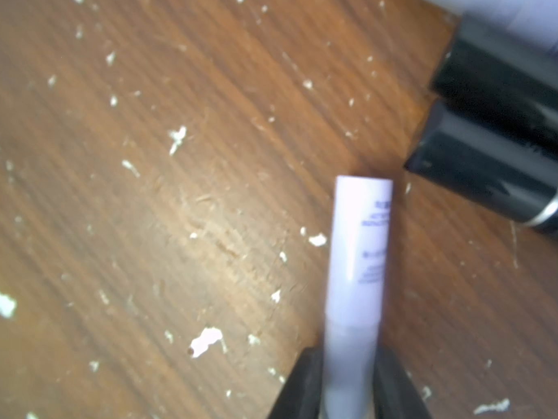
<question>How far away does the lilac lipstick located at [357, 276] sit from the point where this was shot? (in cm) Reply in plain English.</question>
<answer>Depth: 8.1 centimeters.</answer>
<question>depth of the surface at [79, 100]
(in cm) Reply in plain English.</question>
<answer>Estimated at 11.5 centimeters.</answer>
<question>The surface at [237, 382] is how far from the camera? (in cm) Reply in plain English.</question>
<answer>Looks like 11.0 centimeters.</answer>
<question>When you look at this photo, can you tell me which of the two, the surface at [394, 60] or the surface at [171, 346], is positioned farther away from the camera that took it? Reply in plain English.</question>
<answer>The surface at [171, 346] is deeper.</answer>
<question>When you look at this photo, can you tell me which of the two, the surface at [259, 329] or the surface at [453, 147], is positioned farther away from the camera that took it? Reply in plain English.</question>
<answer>The surface at [259, 329] is further away.</answer>
